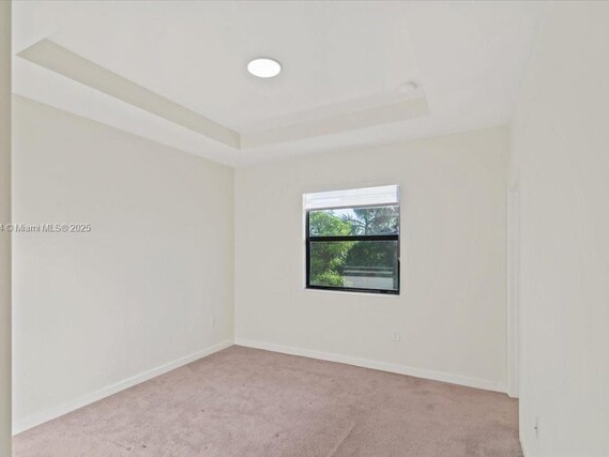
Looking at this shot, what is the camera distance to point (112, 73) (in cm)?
260

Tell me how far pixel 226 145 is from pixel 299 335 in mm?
2396

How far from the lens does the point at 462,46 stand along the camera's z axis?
202 centimetres

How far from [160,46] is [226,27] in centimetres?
50

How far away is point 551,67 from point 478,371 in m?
2.81

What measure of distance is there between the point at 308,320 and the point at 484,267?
6.61 ft

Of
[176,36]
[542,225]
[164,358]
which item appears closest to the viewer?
[542,225]

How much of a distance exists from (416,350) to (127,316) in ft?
9.44

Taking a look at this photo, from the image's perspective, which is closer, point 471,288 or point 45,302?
point 45,302

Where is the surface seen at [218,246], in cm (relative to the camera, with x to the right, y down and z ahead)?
(-110, 23, 456)

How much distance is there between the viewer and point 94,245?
311 cm

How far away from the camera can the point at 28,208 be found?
8.59ft

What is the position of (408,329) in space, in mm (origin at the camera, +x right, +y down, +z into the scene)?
(1076, 1044, 3746)

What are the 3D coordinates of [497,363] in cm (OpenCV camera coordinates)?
(176, 123, 332)

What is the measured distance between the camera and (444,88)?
2.54 metres

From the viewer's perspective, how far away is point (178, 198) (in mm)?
3955

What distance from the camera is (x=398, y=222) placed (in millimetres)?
3876

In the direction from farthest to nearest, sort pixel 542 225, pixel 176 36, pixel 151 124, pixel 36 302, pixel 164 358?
pixel 164 358 > pixel 151 124 > pixel 36 302 > pixel 176 36 > pixel 542 225

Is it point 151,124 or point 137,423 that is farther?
point 151,124

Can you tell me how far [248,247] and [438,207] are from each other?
7.89ft

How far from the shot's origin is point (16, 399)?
8.29 ft

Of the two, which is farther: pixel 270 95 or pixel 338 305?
pixel 338 305

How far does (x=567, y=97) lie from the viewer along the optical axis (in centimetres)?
127
